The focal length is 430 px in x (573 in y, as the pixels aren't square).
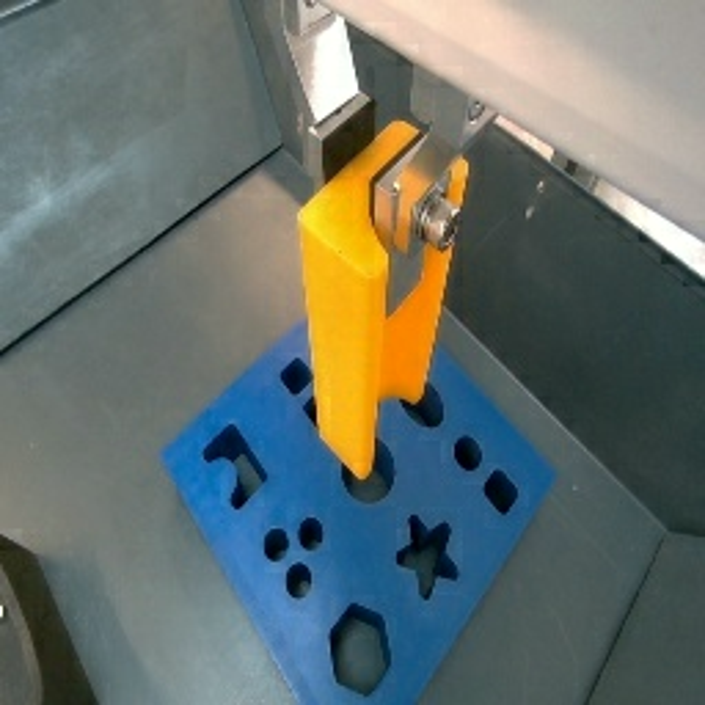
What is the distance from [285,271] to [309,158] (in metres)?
0.369

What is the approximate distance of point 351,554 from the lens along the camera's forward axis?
1.032 feet

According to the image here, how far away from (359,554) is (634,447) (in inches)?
9.89

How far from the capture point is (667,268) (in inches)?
11.88

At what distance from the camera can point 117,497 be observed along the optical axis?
379 millimetres

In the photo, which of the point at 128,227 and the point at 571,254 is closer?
the point at 571,254

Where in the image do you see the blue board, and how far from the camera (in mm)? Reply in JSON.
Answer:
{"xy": [491, 530], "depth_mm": 323}

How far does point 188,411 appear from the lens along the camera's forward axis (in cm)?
41.5

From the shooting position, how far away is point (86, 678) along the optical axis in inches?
12.59

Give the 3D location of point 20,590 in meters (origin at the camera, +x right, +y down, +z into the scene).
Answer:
(-0.230, 0.127, 0.303)

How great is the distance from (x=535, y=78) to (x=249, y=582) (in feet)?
0.988

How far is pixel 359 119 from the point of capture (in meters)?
0.128

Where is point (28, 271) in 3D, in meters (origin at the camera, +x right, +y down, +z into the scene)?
(-0.328, -0.063, 0.442)

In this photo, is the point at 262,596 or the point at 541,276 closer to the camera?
the point at 262,596

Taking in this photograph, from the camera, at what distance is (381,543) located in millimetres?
318

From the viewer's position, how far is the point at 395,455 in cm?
34.7

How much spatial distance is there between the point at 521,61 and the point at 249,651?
1.155ft

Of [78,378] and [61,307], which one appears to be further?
[61,307]
